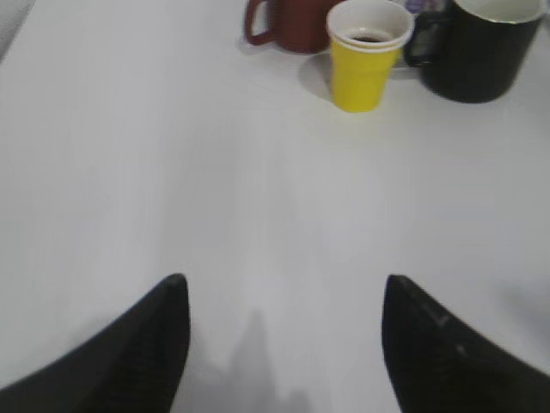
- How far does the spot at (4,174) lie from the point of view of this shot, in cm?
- ~37.1 cm.
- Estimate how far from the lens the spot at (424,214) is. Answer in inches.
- ~13.2 in.
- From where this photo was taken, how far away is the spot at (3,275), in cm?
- ~31.1 cm.
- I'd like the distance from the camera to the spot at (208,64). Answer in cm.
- ~46.3 cm.
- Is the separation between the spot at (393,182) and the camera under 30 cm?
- No.
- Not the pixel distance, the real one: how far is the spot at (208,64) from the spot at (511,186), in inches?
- ~12.6 in.
